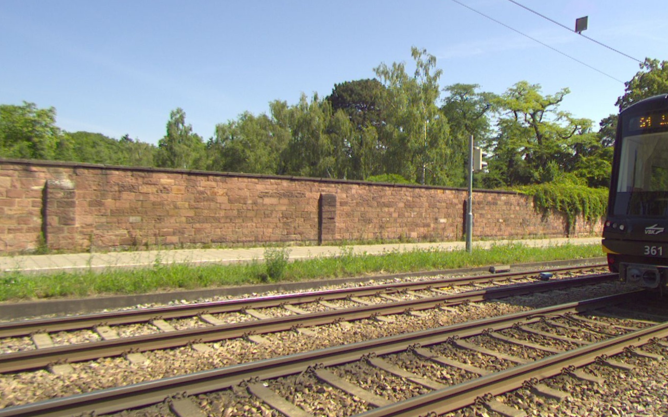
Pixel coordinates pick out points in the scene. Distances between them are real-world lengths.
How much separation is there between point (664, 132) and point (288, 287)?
25.1ft

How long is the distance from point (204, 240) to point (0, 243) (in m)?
4.47

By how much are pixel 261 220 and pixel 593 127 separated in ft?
32.2

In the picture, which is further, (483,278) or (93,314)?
(483,278)

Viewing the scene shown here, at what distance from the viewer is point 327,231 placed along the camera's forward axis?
1663 centimetres

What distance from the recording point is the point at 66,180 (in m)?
12.7

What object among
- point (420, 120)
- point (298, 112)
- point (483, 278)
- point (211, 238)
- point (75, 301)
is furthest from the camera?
point (298, 112)

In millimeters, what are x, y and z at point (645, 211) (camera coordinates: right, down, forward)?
(4539, 36, 7110)

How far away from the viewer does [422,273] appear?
10983mm

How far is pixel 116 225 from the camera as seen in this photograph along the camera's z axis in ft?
43.5

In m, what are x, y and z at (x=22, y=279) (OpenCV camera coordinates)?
(-4.44, 0.98, 7.87)

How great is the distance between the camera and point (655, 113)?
7469mm

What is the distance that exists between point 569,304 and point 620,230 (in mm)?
1301

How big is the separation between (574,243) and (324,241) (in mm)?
9621

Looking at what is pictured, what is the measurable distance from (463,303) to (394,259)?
312 centimetres

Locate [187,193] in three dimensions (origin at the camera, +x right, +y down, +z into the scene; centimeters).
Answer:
(-387, -39, 1428)

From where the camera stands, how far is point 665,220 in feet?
22.3

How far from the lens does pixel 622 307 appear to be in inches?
314

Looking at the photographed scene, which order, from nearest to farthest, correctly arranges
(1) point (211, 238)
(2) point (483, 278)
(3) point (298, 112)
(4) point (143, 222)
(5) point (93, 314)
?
(5) point (93, 314) < (2) point (483, 278) < (4) point (143, 222) < (1) point (211, 238) < (3) point (298, 112)

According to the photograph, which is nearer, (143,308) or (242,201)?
(143,308)

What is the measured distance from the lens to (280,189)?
1583 cm

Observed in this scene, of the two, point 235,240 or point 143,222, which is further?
point 235,240

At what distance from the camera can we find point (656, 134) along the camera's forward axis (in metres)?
9.47
